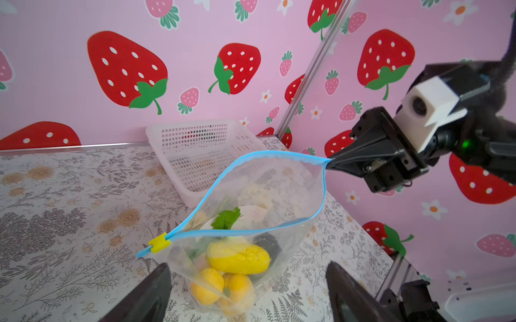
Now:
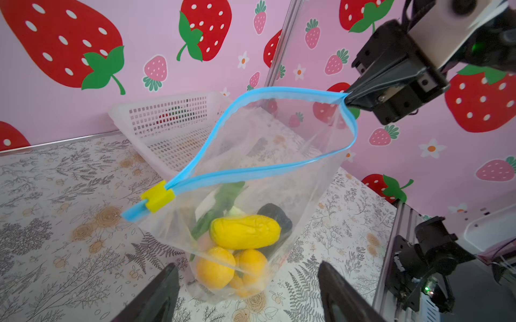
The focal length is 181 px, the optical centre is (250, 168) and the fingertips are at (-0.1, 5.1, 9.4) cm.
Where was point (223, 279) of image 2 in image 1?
[210, 298]
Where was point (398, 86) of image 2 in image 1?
[380, 160]
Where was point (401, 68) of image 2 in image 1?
[380, 146]
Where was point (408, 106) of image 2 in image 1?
[393, 179]
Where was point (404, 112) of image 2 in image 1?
[390, 184]
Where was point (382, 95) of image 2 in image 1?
[369, 165]
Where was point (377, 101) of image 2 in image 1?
[365, 169]
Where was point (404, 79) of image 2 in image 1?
[383, 155]
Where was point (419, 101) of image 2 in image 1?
[401, 177]
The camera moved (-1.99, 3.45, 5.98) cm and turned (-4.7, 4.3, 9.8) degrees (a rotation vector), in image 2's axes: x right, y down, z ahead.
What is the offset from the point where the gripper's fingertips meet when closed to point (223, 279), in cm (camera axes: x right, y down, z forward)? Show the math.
In image 1: (210, 298)
Lens distortion: small
Without the rotation = (210, 298) rotated by (4.7, -4.3, -9.8) degrees = (219, 284)
Disparity in y = 284 - 279 = 5 px, too small to triangulate
Depth: about 24.7 cm
Right of the camera: about -3.7 cm
Down from the camera: about 14.2 cm
Offset = (right, down, depth) - fingertips = (-3.7, 14.2, 24.7) - (-0.1, 5.1, 9.4) = (-3.6, 9.1, 15.3) cm
Is that point where the fingertips would close? no
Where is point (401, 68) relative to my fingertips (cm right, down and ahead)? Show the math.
In image 1: (380, 146)
Lens distortion: small, but non-square pixels can throw off triangulation
Depth: about 19.9 cm
Right of the camera: about 16.6 cm
Down from the camera: about -10.3 cm
Offset = (right, down, depth) - fingertips = (16.6, -10.3, 19.9) - (-0.1, 5.1, 9.4) = (16.7, -15.4, 10.5) cm
Is that point where the fingertips would close? no
